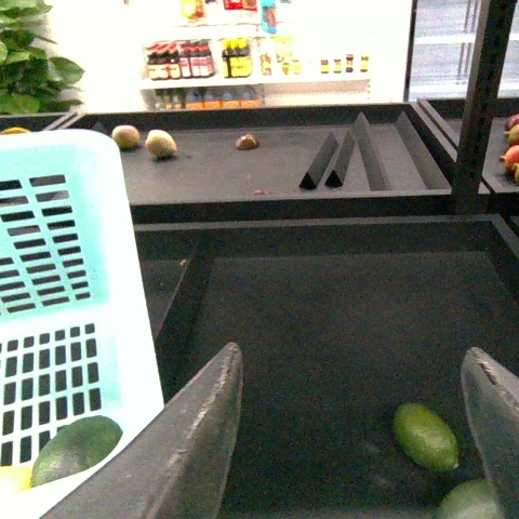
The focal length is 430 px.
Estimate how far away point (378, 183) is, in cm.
107.4
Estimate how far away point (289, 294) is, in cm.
76.5
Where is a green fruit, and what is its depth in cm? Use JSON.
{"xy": [426, 438], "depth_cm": 47.7}
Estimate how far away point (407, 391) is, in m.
0.58
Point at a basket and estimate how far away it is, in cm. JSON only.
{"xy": [61, 345], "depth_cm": 41.7}
